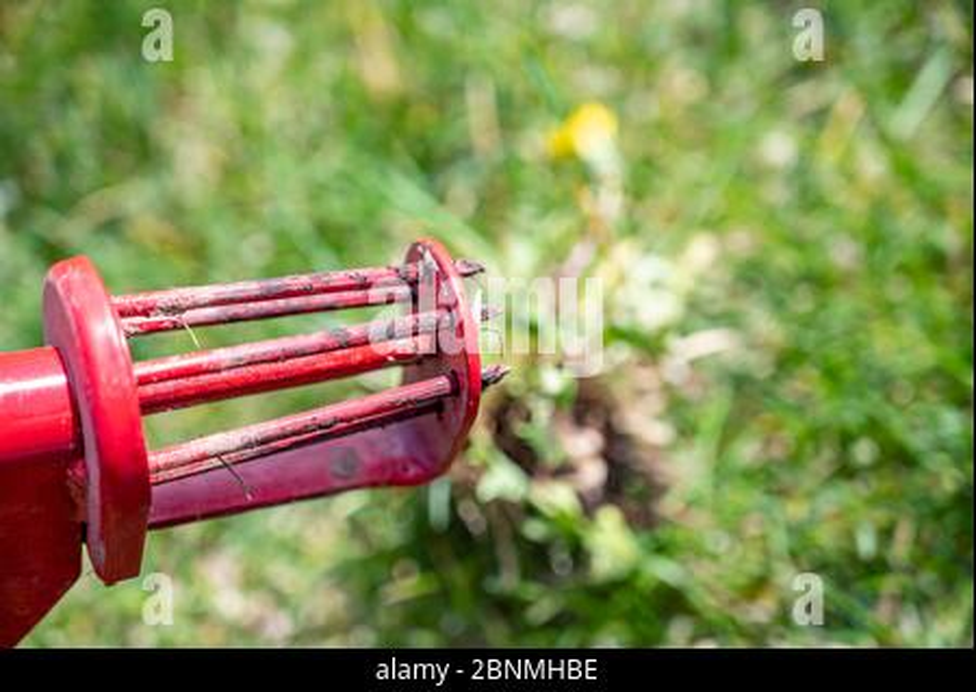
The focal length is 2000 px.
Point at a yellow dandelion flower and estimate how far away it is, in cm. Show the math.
Pixel: (584, 133)
Edge pixels: (549, 150), (614, 118)
Apparent span = sqrt((614 - 549)^2 + (150 - 118)^2) = 72 px
True span: about 3.2 cm
Distance = focal length * true span / apparent span = 2000 * 3.2 / 72 = 88.9 cm
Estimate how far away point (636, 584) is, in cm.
77.9
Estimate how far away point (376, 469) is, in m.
0.664
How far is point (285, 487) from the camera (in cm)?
64.9
